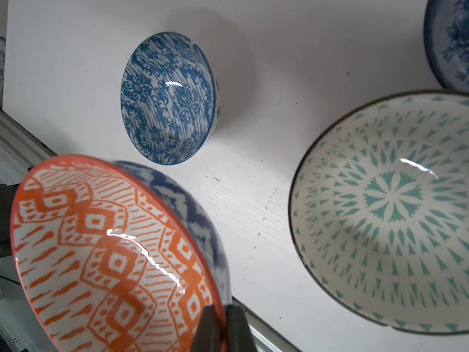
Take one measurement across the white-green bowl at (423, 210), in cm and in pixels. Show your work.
Real size ≈ 11.4 cm
Edge pixels: (424, 90), (424, 333)
Apparent size = 333 - 90 = 243 px
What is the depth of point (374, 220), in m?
0.170
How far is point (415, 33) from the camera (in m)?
0.188
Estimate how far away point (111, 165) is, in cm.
9.1
